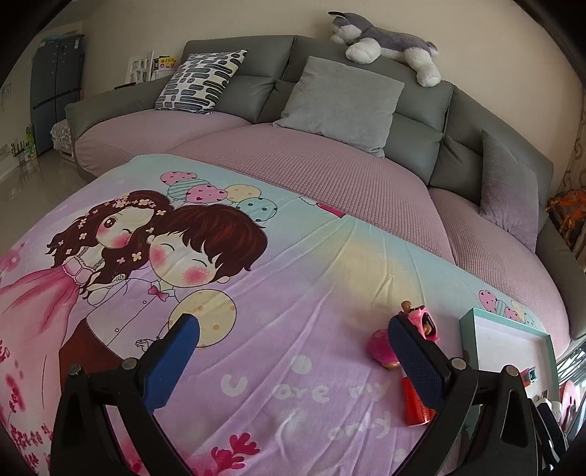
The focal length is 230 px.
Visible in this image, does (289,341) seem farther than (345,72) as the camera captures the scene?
No

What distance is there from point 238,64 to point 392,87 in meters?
0.69

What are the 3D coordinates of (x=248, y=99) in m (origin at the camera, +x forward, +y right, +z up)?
(0.842, -0.197, 0.696)

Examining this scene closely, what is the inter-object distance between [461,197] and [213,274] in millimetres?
926

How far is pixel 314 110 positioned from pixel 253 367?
30.43 inches

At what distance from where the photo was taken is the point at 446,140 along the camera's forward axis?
2.332ft

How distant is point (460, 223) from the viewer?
51.6 centimetres

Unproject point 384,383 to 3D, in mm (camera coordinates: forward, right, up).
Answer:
(175, 88, -124)

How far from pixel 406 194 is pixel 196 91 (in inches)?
36.56

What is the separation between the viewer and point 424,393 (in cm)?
6.6

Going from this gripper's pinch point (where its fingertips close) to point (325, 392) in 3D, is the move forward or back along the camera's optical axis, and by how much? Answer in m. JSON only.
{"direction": "forward", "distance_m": 0.033}

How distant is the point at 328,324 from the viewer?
0.694ft

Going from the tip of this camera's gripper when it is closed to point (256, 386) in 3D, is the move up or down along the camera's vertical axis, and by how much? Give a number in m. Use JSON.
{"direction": "down", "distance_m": 0.074}

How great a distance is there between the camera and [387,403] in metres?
0.16

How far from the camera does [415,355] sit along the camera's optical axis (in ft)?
0.26

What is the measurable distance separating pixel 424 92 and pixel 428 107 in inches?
2.66

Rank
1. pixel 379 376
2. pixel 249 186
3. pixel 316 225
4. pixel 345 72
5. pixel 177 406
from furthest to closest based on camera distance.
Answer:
1. pixel 345 72
2. pixel 249 186
3. pixel 316 225
4. pixel 379 376
5. pixel 177 406

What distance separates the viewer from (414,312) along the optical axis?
0.19m

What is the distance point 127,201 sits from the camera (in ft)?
0.89

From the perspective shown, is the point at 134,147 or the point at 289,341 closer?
the point at 289,341

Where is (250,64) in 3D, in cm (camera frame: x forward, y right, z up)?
(79.2, -20.1, 90.4)

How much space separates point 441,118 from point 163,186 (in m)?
1.08

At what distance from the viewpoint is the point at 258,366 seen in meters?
0.17

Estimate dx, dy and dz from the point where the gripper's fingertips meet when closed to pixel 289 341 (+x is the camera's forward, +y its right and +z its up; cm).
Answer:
(6.2, -0.2, -4.6)

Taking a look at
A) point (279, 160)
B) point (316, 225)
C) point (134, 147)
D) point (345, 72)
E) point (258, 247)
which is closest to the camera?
point (258, 247)

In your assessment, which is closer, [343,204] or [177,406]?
[177,406]

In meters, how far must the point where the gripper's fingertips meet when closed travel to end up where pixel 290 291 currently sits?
0.10
